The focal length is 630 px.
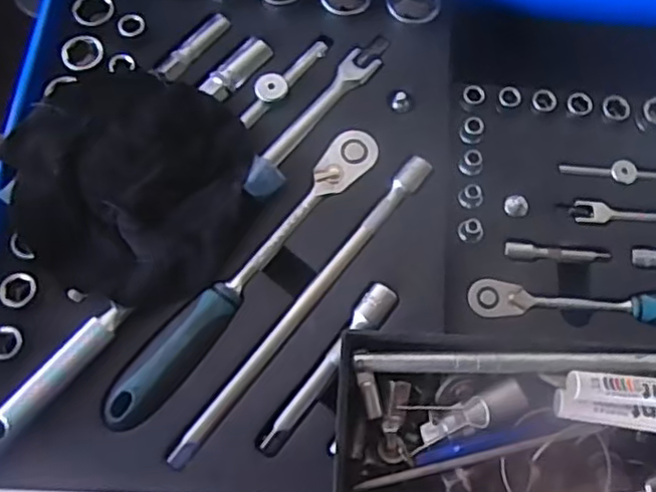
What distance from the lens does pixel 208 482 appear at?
380 millimetres

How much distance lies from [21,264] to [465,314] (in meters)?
0.277

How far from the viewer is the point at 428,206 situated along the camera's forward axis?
1.398 feet

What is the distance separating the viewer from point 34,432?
0.389m

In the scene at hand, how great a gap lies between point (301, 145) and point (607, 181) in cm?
21.9

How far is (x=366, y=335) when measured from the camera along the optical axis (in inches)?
13.94

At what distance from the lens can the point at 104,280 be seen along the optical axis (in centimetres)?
40.3

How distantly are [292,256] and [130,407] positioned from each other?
13.1 centimetres

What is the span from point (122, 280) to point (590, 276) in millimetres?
305

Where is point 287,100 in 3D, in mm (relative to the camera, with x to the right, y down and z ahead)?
(-28, -104, 451)

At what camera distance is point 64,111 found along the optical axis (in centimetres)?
42.9

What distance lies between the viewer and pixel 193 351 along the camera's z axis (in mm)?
400

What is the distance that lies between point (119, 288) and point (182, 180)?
0.078 metres

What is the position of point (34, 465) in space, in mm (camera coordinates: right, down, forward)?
(-164, 124, 384)

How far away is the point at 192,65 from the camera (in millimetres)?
467

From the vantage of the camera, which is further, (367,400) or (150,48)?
(150,48)

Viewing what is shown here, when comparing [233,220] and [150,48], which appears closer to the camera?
[233,220]

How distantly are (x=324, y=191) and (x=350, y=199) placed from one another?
18 mm

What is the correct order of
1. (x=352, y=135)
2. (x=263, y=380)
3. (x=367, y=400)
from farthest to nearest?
(x=352, y=135) → (x=263, y=380) → (x=367, y=400)

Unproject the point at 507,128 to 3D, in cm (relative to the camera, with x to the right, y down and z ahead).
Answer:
(13.0, -8.5, 43.9)

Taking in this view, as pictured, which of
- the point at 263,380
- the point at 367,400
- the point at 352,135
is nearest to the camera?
the point at 367,400

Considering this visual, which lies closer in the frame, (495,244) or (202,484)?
(202,484)

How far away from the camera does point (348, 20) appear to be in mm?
474
